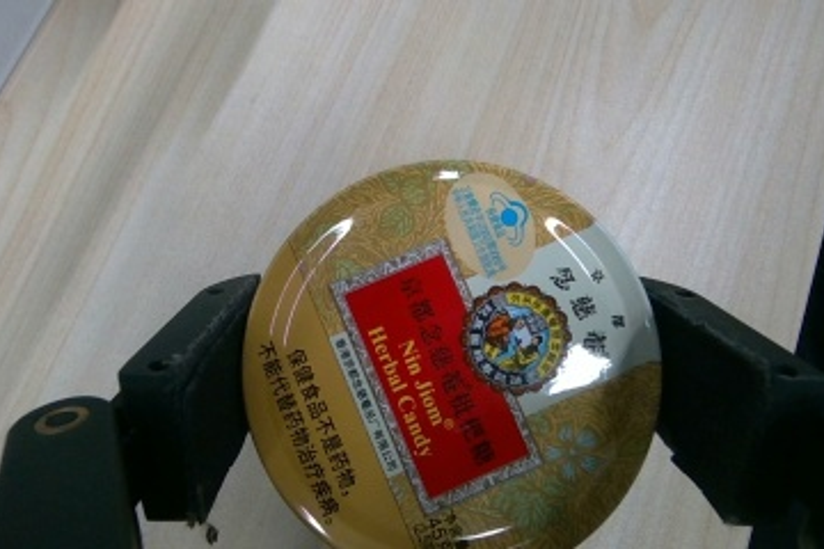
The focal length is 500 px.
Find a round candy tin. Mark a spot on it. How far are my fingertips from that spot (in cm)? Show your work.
Where the fingertips would meet: at (440, 307), depth: about 11.4 cm
Round candy tin: at (454, 369), depth: about 7.7 cm
Forward = object depth - fingertip depth = 7.7 - 11.4 = -3.7 cm
Right of the fingertips: about -0.1 cm
Down from the fingertips: about 0.7 cm
Total distance = sqrt(forward^2 + right^2 + down^2) = sqrt((-3.7)^2 + (-0.1)^2 + 0.7^2) = 3.8 cm
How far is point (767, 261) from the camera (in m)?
0.14
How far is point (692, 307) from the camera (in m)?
0.08
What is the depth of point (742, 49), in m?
0.15
